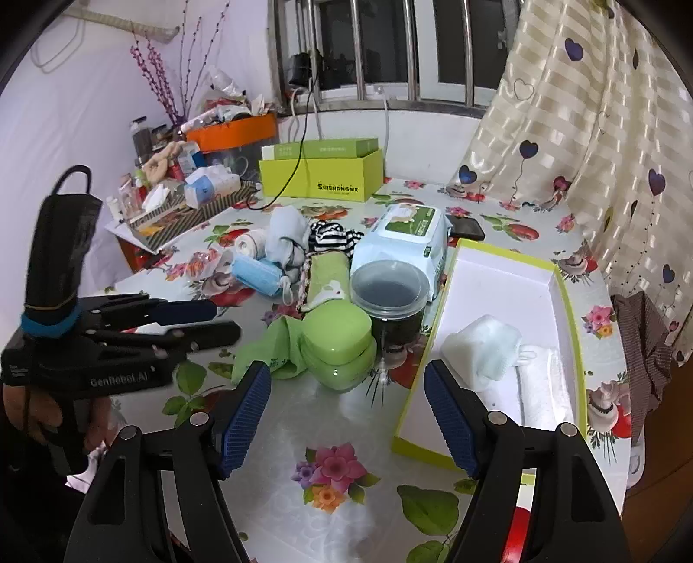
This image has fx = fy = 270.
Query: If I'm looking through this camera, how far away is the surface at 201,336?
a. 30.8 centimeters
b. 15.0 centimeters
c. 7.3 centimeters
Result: b. 15.0 centimeters
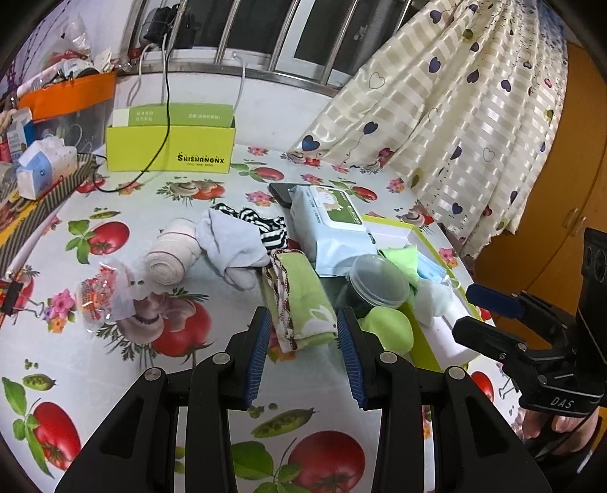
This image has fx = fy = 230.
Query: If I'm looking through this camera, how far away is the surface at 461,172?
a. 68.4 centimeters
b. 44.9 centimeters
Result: a. 68.4 centimeters
